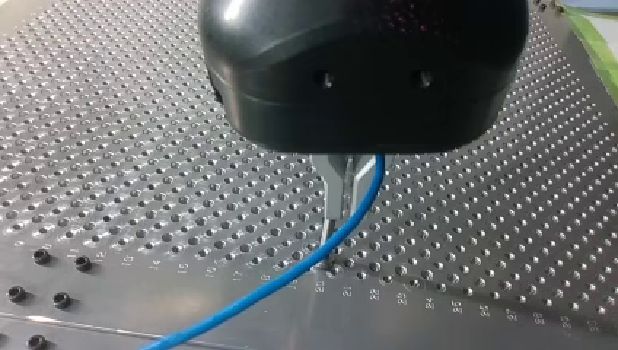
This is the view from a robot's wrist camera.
Which is closer to where the photo was taken from, point x=175, y=277 or point x=226, y=193? Answer: Point x=175, y=277.
What's the depth to point x=219, y=277? Answer: About 12.5 inches.
How much is the distance from point x=219, y=277 to point x=496, y=257? Answer: About 8.6 inches.
Find the depth of point x=496, y=257. Answer: About 14.0 inches.
Estimate how far from the lens point x=110, y=238 is. Answer: About 13.1 inches.
How far back from the lens is point x=258, y=169? Answer: About 16.0 inches.
distance from camera to point x=194, y=266? Answer: About 12.7 inches.
I want to know how far point x=258, y=169 is from point x=194, y=266. Answer: About 4.6 inches.
